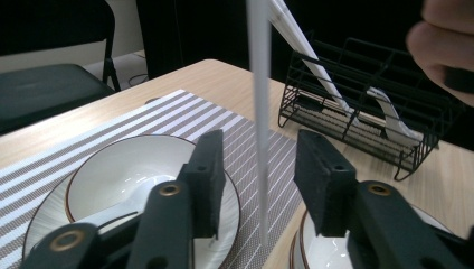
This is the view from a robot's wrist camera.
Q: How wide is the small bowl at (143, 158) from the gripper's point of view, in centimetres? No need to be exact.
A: 5
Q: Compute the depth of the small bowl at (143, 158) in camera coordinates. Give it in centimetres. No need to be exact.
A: 24
